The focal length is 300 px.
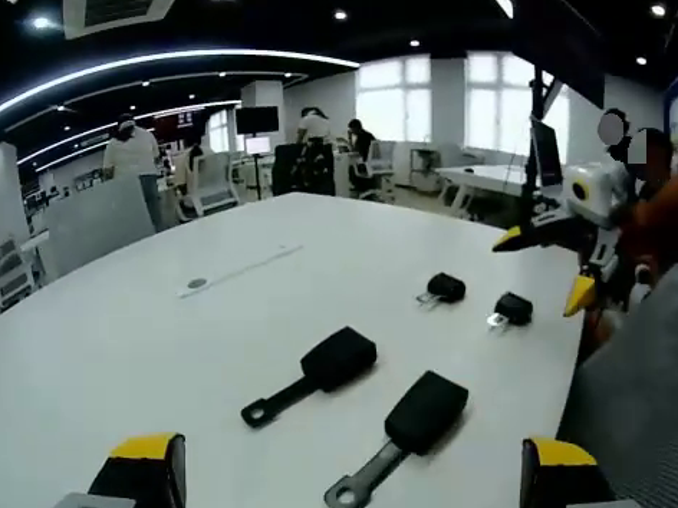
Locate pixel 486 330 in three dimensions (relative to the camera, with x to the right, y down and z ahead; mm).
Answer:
(194, 97, 357)

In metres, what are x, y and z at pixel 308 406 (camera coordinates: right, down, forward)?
(-0.031, 0.147, 0.267)

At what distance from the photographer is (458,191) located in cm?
211.4

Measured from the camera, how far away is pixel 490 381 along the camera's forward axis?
27.5 centimetres

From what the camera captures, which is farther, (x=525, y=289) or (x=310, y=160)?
(x=310, y=160)

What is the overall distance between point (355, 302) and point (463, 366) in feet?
0.63

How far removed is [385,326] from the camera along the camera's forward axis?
1.257 ft

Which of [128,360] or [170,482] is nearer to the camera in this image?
[170,482]

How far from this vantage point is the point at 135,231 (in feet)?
3.46

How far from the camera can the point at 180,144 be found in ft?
11.09

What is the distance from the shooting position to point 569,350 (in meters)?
0.30

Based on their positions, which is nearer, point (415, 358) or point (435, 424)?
point (435, 424)

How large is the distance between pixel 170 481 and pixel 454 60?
492.1 cm

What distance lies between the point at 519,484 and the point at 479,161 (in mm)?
4368

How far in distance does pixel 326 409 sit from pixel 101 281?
696 millimetres

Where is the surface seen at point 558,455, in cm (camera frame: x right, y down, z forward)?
(7.1, 6.2, 6.2)

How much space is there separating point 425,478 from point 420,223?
2.267 ft

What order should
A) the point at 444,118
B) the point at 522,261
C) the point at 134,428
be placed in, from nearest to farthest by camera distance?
1. the point at 134,428
2. the point at 522,261
3. the point at 444,118

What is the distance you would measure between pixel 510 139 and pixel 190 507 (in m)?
4.50

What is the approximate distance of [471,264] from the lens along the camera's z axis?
54.6 centimetres

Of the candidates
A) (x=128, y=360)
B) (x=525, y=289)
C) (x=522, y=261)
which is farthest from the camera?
(x=522, y=261)

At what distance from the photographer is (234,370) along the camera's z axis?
0.32 m

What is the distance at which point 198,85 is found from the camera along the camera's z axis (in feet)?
16.66
